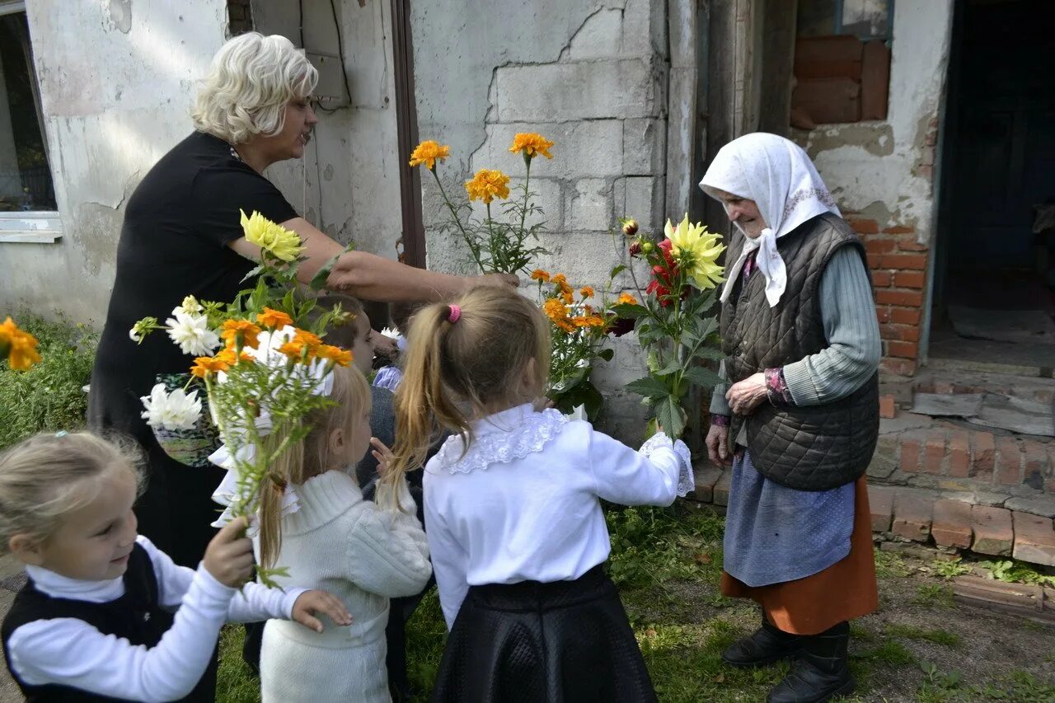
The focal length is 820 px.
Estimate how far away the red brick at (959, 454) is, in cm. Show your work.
Edge pixels: (958, 432), (961, 477)
Real size ≈ 19.2 cm
Size in pixels = sqrt((961 - 958)^2 + (477 - 432)^2) = 45 px
Distance from the camera = focal length * real size / size in pixels = 820 * 19.2 / 45 = 349.9 cm
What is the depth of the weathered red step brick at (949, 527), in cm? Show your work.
Edge pixels: (952, 499), (952, 548)
Real size ≈ 18.8 cm
Size in pixels = 548 - 499 = 49 px
Distance from the camera = focal length * real size / size in pixels = 820 * 18.8 / 49 = 314.6 cm
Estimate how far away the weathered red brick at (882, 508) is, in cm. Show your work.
Edge pixels: (880, 486), (880, 532)
Real size ≈ 18.8 cm
Size in pixels = 532 - 486 = 46 px
Distance from the camera = focal length * real size / size in pixels = 820 * 18.8 / 46 = 335.1 cm
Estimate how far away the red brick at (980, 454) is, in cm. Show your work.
Edge pixels: (979, 431), (983, 477)
Real size ≈ 19.1 cm
Size in pixels = sqrt((983 - 979)^2 + (477 - 431)^2) = 46 px
Distance from the camera = focal length * real size / size in pixels = 820 * 19.1 / 46 = 340.5 cm
